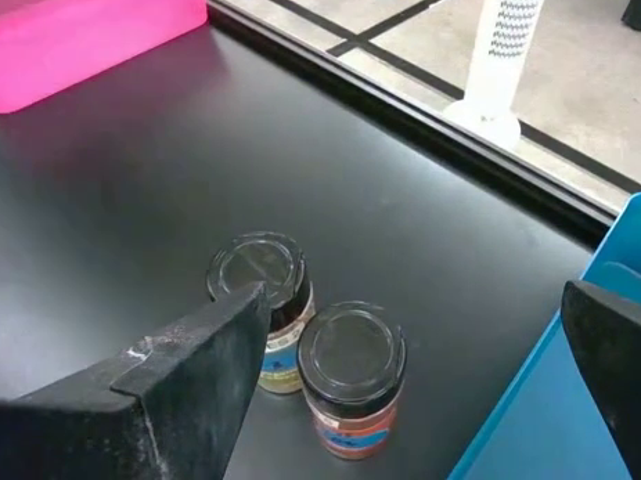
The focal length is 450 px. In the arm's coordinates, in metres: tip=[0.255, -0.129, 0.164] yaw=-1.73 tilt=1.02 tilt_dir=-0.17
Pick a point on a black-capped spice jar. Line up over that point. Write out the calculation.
Black-capped spice jar: pixel (350, 350)
Spot straight below the gripper: (397, 458)
Gap right in the picture ~ -0.022 m
Gap up in the picture ~ 0.019 m
Picture right, in the arm's axes = (cos(yaw), sin(yaw)) = (cos(-1.73), sin(-1.73)) = (-0.159, -0.987)
Picture up, in the arm's axes = (-sin(yaw), cos(yaw)) = (0.987, -0.159)
Move = gap right * picture right + gap up * picture up = -0.022 * (-0.159, -0.987) + 0.019 * (0.987, -0.159) = (0.022, 0.019) m
Goal = tip + move = (0.255, -0.129) + (0.022, 0.019) = (0.277, -0.110) m
Length of the move = sqrt(0.022**2 + 0.019**2) = 0.029 m
Lined up before the move (within 0.02 m)? 0.029 >= 0.02, so no
